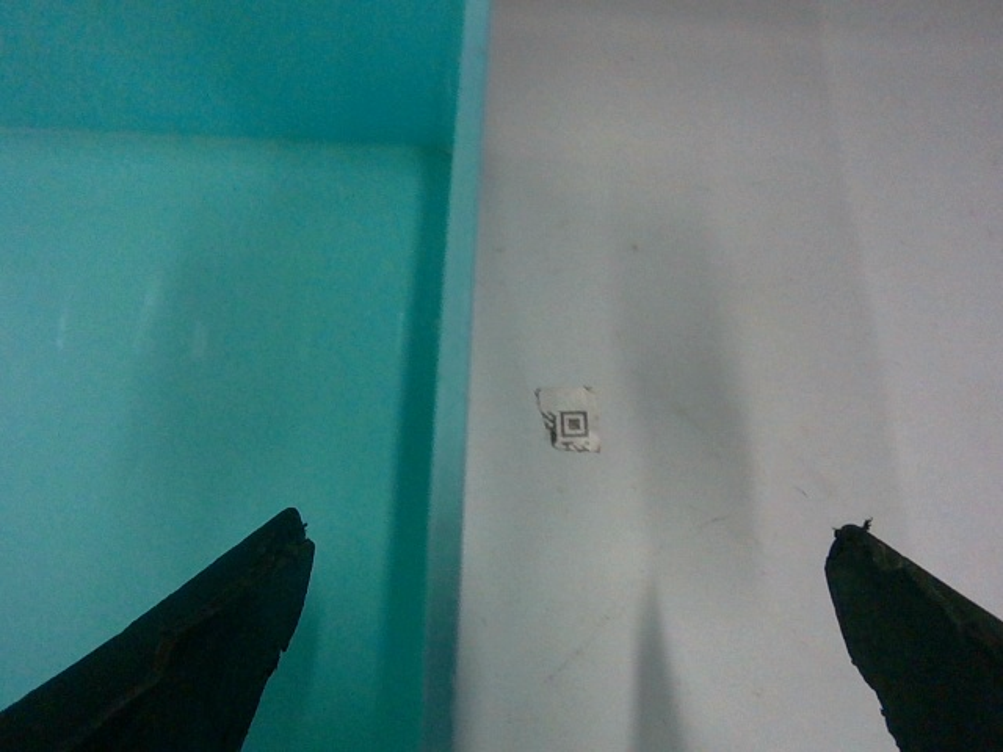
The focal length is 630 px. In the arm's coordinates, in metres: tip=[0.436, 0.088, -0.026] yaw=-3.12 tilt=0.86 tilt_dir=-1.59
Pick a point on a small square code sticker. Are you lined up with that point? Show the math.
Small square code sticker: pixel (568, 420)
Where the gripper would land if lowered straight down: (538, 560)
Error right in the image ≈ 0.008 m
Error up in the image ≈ 0.039 m
Image right, in the arm's axes = (cos(yaw), sin(yaw)) = (cos(-3.12), sin(-3.12)) = (-1.000, -0.022)
Image up, in the arm's axes = (-sin(yaw), cos(yaw)) = (0.022, -1.000)
Move = error right × image right + error up × image up = 0.008 × (-1.000, -0.022) + 0.039 × (0.022, -1.000) = (-0.007, -0.039) m
Goal = tip + move = (0.436, 0.088) + (-0.007, -0.039) = (0.429, 0.049) m
Distance to move = √((-0.007)² + (-0.039)²) = 0.040 m
Lined up (within 0.02 m)? 0.040 ≥ 0.02, so no
